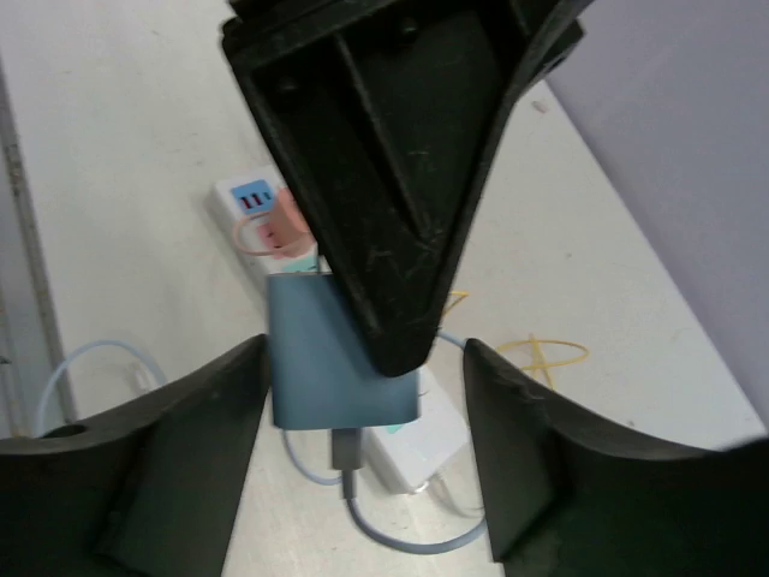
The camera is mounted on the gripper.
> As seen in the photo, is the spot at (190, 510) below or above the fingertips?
The spot at (190, 510) appears below the fingertips in the photo.
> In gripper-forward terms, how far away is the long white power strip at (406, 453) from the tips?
Around 5.2 centimetres forward.
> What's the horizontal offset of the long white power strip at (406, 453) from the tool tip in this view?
Best guess: 2.3 centimetres to the right.
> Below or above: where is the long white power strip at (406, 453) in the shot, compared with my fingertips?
The long white power strip at (406, 453) appears below the fingertips in the shot.
